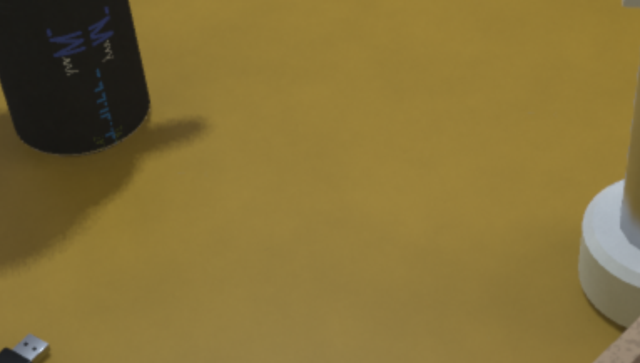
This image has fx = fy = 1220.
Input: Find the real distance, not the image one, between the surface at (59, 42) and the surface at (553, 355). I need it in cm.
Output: 27.7 cm.
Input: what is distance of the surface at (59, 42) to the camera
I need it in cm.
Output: 59.6 cm.
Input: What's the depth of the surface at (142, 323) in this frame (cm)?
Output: 55.6 cm.
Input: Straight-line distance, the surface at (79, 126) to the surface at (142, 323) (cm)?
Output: 12.6 cm.
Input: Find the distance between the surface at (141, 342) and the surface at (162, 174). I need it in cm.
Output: 11.3 cm.
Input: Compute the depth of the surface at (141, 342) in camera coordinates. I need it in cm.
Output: 54.8 cm.
